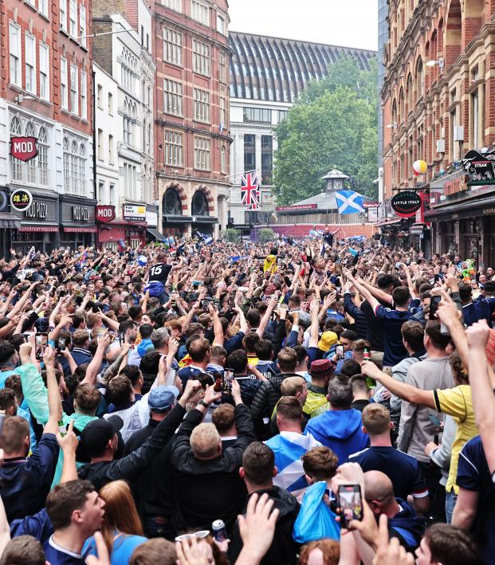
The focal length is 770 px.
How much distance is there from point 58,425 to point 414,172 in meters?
38.1

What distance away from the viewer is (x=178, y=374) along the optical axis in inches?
306

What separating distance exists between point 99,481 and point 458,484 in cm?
244

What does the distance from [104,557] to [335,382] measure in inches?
111

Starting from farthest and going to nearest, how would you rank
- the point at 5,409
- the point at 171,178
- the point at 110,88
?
the point at 171,178, the point at 110,88, the point at 5,409

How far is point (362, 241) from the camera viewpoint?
57.7 meters

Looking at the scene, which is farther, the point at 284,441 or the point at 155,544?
the point at 284,441

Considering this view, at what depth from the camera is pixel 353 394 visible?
6.52 m

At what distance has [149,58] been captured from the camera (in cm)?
5916

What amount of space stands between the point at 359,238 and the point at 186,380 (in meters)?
55.1

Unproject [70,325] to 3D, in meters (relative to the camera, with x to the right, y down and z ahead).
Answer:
(-2.62, 0.64, 11.36)

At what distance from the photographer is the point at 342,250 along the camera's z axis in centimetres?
3322

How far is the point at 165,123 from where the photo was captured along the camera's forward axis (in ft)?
220

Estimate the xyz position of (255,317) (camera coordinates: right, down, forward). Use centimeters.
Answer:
(11, 48, 1039)

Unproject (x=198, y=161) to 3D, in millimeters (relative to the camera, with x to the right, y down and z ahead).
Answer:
(-4753, -11653, 73750)

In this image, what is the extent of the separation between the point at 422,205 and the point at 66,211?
1668 cm

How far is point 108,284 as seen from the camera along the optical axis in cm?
1677

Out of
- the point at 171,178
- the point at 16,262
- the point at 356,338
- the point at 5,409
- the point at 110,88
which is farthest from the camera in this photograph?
the point at 171,178

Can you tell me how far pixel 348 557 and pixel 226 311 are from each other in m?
8.65

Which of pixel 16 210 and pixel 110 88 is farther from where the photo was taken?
pixel 110 88

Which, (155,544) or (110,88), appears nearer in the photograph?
(155,544)

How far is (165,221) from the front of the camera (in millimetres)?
68562

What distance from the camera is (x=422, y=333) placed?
708 cm
